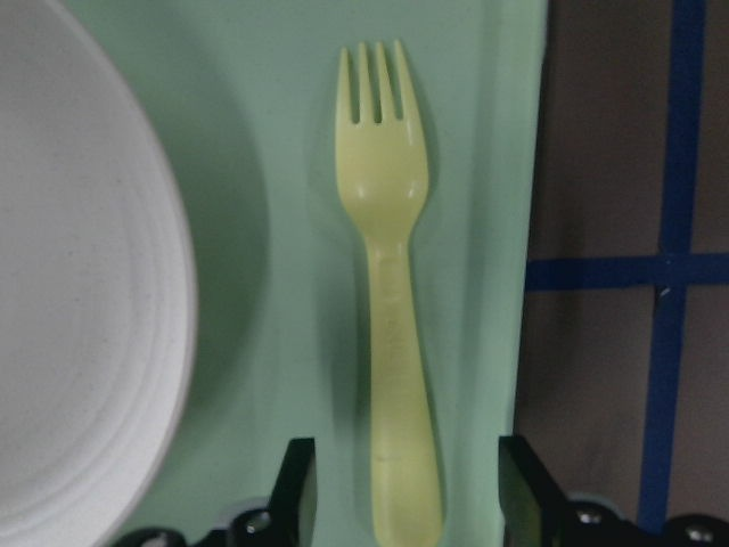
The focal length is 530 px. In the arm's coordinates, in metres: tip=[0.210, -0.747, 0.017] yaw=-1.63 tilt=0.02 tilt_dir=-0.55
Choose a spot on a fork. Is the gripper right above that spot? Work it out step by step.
Fork: pixel (381, 148)
Going straight down, the gripper lands at: (404, 456)
Gap right in the picture ≈ -0.006 m
Gap up in the picture ≈ 0.096 m
Picture right, in the arm's axes = (cos(yaw), sin(yaw)) = (cos(-1.63), sin(-1.63)) = (-0.059, -0.998)
Picture up, in the arm's axes = (-sin(yaw), cos(yaw)) = (0.998, -0.059)
Move = gap right * picture right + gap up * picture up = -0.006 * (-0.059, -0.998) + 0.096 * (0.998, -0.059) = (0.096, 0.000) m
Goal = tip + move = (0.210, -0.747) + (0.096, 0.000) = (0.306, -0.747) m
Length of the move = sqrt(0.096^2 + 0.000^2) = 0.096 m
Lined up (within 0.02 m)? 0.096 >= 0.02, so no
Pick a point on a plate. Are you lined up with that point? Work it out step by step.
Plate: pixel (97, 274)
Going straight down, the gripper lands at: (404, 456)
Gap right in the picture ≈ -0.093 m
Gap up in the picture ≈ 0.061 m
Picture right, in the arm's axes = (cos(yaw), sin(yaw)) = (cos(-1.63), sin(-1.63)) = (-0.059, -0.998)
Picture up, in the arm's axes = (-sin(yaw), cos(yaw)) = (0.998, -0.059)
Move = gap right * picture right + gap up * picture up = -0.093 * (-0.059, -0.998) + 0.061 * (0.998, -0.059) = (0.066, 0.089) m
Goal = tip + move = (0.210, -0.747) + (0.066, 0.089) = (0.276, -0.658) m
Length of the move = sqrt(0.066^2 + 0.089^2) = 0.111 m
Lined up (within 0.02 m)? 0.111 >= 0.02, so no
